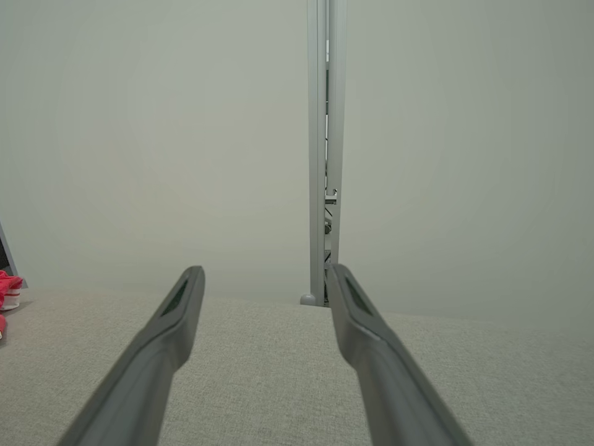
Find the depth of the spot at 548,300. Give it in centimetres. 68.8 centimetres.
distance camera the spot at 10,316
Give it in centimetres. 42.5 centimetres.
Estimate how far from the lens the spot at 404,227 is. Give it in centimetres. 69.7 centimetres.
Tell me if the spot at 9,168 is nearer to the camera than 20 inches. No.
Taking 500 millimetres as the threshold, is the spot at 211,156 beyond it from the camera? Yes.
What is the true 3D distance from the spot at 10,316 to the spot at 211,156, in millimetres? 491 millimetres.
